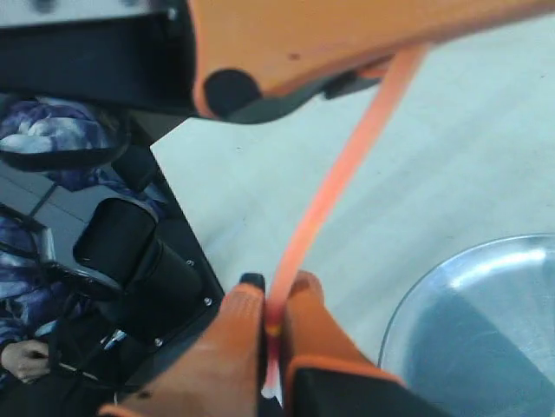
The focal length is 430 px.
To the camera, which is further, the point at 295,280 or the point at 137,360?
the point at 137,360

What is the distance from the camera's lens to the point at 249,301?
0.097 metres

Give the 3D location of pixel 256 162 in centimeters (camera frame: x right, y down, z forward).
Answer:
(-3.2, -4.5, 68.4)

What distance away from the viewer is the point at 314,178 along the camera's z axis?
594mm

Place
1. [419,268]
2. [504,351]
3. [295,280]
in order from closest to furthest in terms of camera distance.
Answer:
[295,280] < [504,351] < [419,268]

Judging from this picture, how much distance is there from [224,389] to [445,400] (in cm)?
34.3

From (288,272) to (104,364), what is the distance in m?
0.493

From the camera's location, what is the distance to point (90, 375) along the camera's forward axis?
0.510 m

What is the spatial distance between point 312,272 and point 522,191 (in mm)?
233

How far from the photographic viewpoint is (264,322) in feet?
0.308

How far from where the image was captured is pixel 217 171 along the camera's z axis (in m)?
0.719

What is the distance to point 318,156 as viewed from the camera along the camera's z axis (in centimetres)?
62.0

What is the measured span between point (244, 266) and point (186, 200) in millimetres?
208

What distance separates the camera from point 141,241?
17.71 inches

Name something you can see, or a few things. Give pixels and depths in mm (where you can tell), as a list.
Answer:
- stick [348, 165]
- plate [486, 321]: 368 mm

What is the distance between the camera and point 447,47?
2.136 ft

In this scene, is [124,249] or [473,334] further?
[124,249]

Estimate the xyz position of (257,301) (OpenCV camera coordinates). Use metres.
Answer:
(-0.004, 0.025, 0.097)
